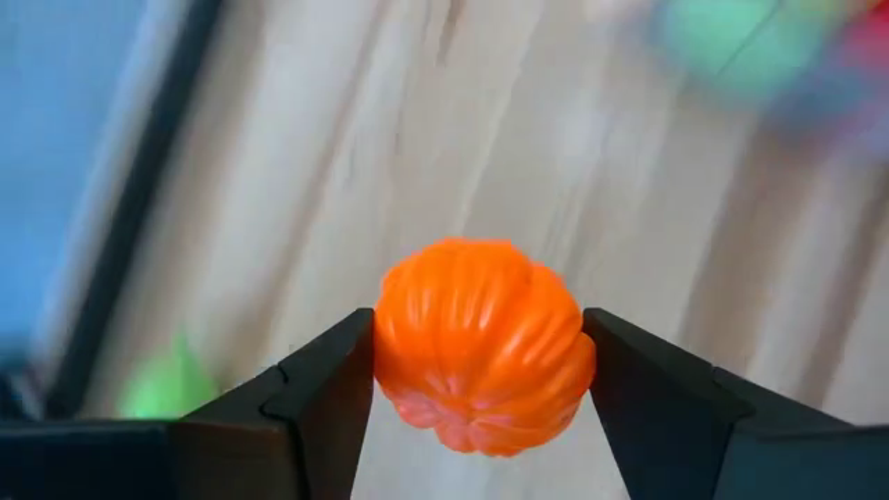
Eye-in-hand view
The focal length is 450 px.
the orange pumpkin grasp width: 4.6 centimeters.
